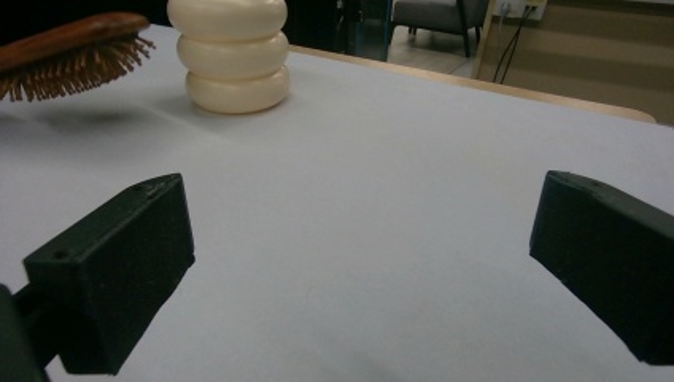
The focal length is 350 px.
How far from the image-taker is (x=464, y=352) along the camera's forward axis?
141 mm

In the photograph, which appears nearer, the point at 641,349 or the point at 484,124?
the point at 641,349

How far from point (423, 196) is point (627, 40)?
1.366 meters

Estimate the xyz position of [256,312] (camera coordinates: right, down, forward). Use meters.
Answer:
(-0.036, 0.055, 0.156)

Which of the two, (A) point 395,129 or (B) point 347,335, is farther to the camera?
(A) point 395,129

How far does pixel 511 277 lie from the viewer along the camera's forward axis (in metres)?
0.172

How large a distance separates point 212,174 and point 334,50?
5.078 feet

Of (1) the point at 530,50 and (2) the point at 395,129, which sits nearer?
(2) the point at 395,129

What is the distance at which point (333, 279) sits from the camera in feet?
0.563

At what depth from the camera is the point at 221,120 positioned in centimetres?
32.0

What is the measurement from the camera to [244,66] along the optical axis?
0.301m

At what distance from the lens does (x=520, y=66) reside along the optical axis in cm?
135.9

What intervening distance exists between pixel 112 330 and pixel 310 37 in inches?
63.63

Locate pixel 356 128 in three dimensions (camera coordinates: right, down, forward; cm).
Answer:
(1.8, -5.6, 31.1)

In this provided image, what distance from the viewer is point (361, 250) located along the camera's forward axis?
0.188m

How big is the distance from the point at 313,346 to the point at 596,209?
4.43 inches

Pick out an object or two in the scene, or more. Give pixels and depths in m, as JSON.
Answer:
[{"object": "bristles", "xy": [75, 67], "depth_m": 0.261}]

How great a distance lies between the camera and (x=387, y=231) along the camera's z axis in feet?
0.658
